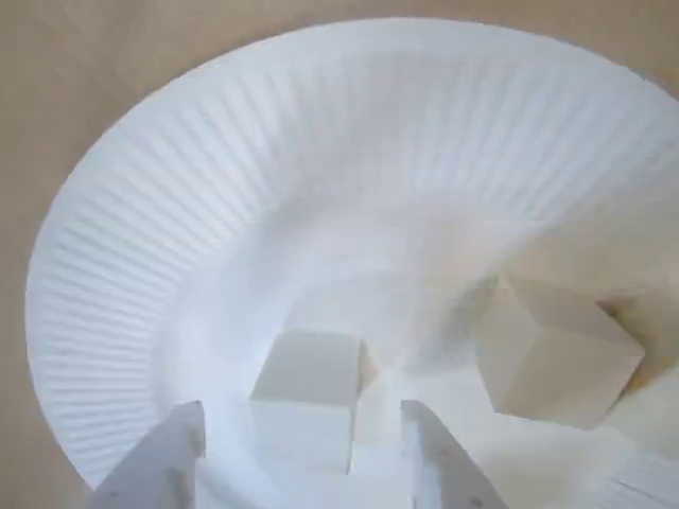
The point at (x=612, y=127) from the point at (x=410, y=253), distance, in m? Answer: 0.056 m.
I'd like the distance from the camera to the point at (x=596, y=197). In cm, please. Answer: 9.5 cm.
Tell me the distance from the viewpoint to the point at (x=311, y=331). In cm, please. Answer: 12.7 cm.
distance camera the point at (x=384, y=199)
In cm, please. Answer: 10.7 cm.
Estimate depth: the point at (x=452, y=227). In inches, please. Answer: 4.3 in.
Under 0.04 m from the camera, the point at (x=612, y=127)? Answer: Nope.
